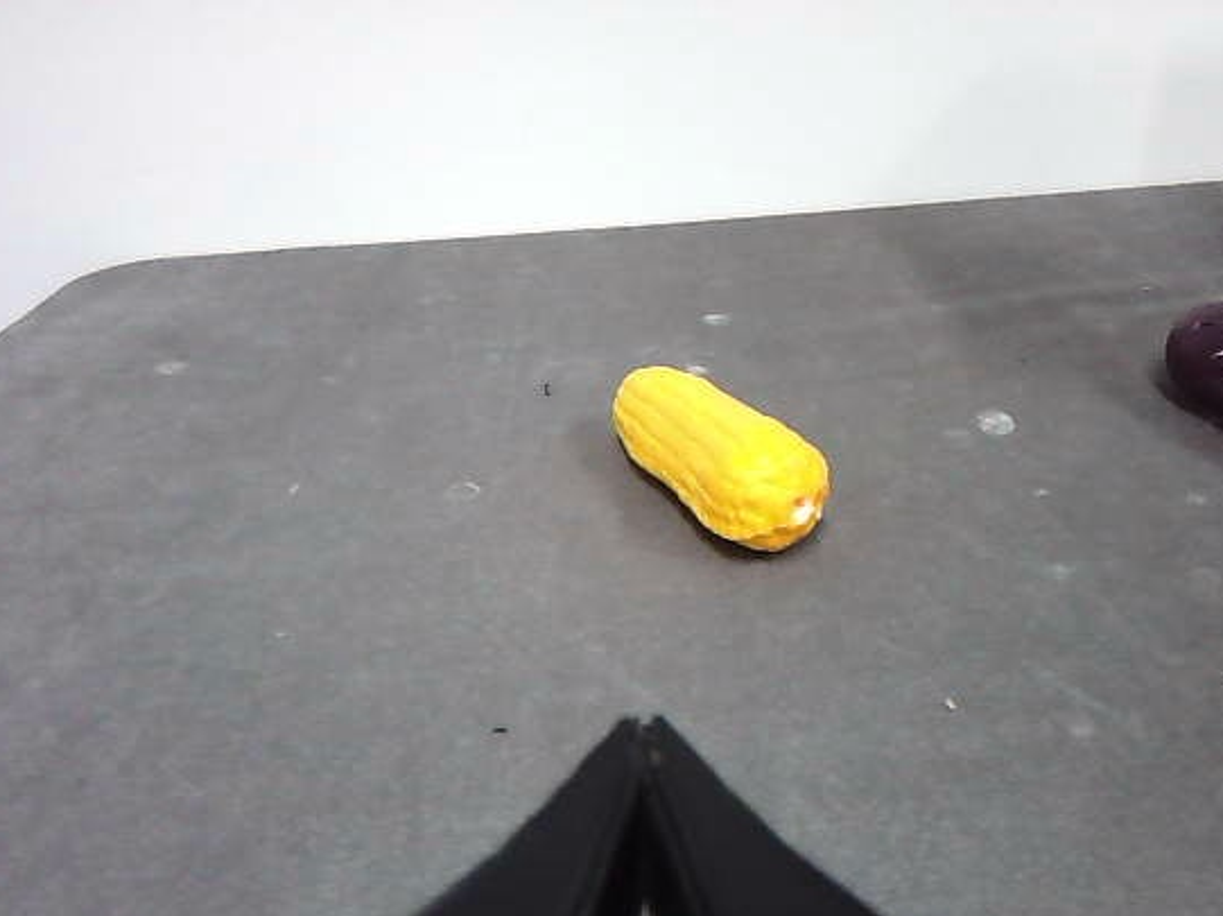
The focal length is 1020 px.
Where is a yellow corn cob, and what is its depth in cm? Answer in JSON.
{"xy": [738, 464], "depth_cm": 36.1}
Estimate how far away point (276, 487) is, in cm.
44.1
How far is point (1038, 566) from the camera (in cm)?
36.1
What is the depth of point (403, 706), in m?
0.32
